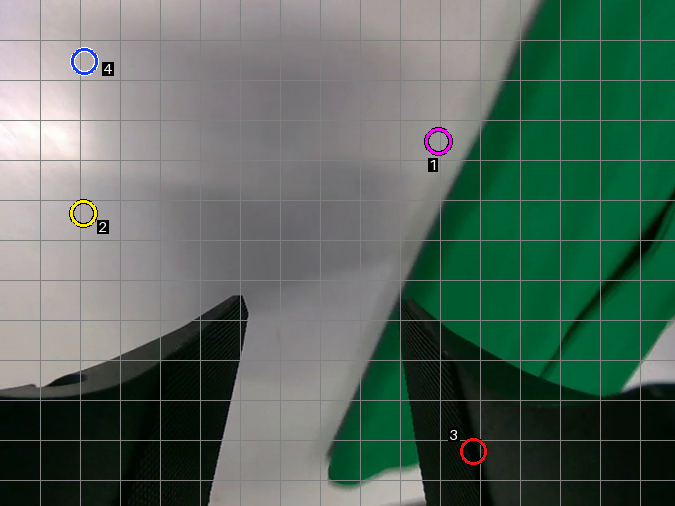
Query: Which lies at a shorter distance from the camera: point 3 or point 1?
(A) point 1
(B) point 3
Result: (B) point 3
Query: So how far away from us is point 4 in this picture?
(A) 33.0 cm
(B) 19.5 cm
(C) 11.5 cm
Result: (C) 11.5 cm
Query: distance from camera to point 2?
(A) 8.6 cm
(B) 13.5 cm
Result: (B) 13.5 cm
